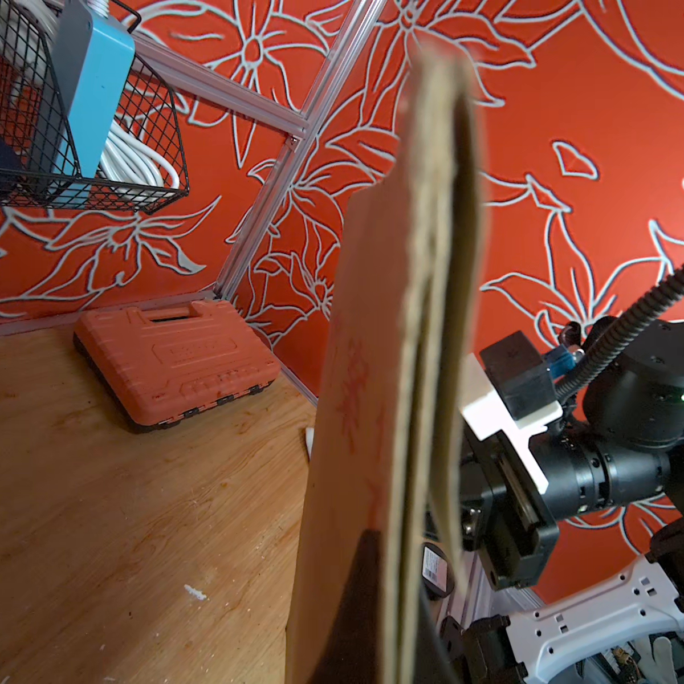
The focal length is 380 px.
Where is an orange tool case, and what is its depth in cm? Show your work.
Pixel: (176, 362)
Endpoints: (97, 372), (272, 355)
Size in the image = √((272 − 97)² + (372 − 355)²) = 176 px
Physical size ≈ 27.3 cm
Depth = focal length × physical size / size in the image = 380 × 27.3 / 176 = 58.9 cm
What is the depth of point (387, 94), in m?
0.707
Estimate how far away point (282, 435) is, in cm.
68.9
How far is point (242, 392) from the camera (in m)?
0.665
